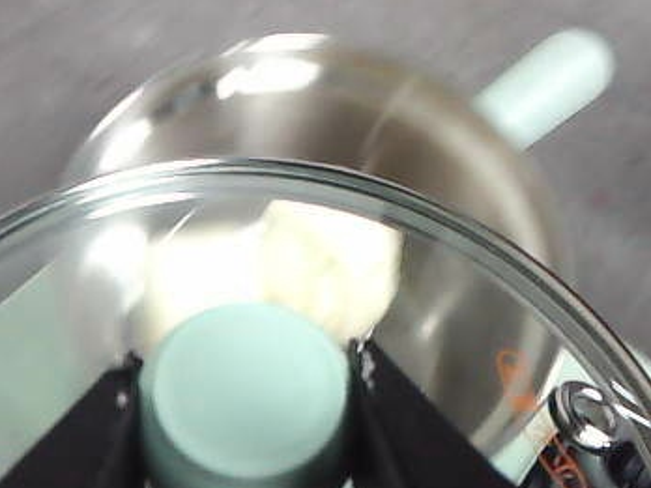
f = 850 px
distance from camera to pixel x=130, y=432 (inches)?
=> Roughly 4.0 inches
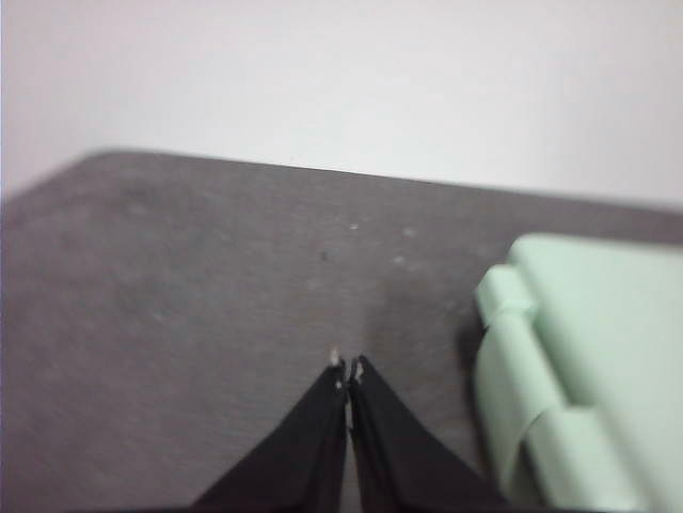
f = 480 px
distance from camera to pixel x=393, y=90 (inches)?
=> Roughly 25.8 inches
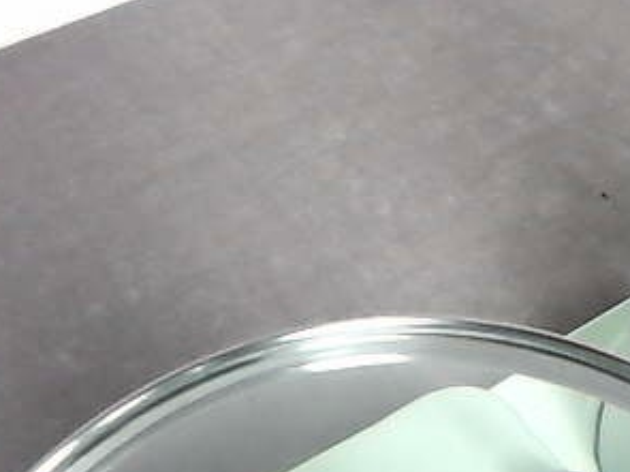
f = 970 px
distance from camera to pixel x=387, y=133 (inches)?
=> Roughly 22.2 inches
